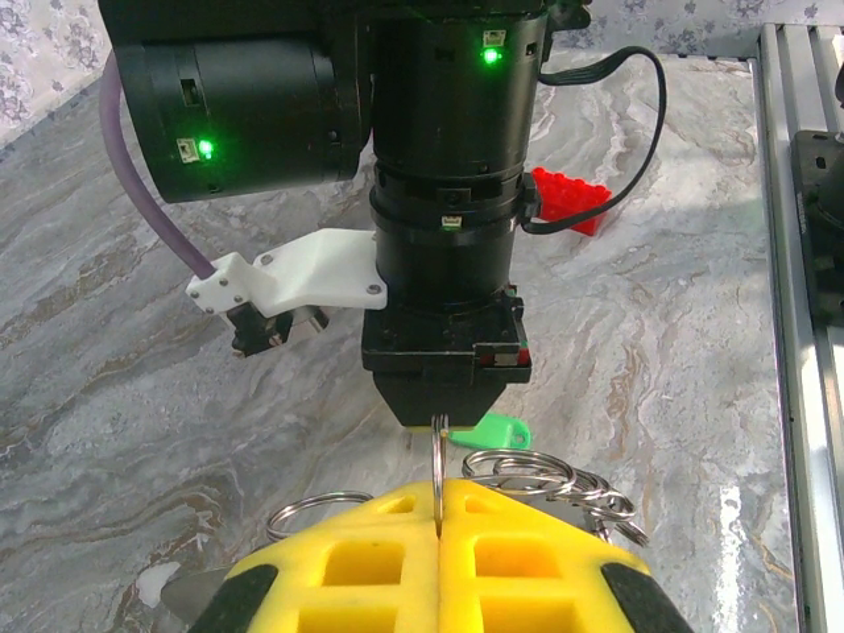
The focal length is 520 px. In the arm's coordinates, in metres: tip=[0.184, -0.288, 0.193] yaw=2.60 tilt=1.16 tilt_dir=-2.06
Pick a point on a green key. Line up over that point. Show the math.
Green key: at (501, 430)
Where the gripper would land: below the image
Gap right in the image ≈ 0.020 m
Gap up in the image ≈ 0.103 m
Image right, in the arm's axes = (cos(yaw), sin(yaw)) = (cos(2.60), sin(2.60)) = (-0.857, 0.516)
Image up, in the arm's axes = (-sin(yaw), cos(yaw)) = (-0.516, -0.857)
Move = gap right × image right + gap up × image up = 0.020 × (-0.857, 0.516) + 0.103 × (-0.516, -0.857) = (-0.070, -0.078) m
Goal = tip + move = (0.184, -0.288) + (-0.070, -0.078) = (0.114, -0.366) m
Distance to move = √((-0.070)² + (-0.078)²) = 0.105 m
Lined up before the move (within 0.02 m)? 0.105 ≥ 0.02, so no
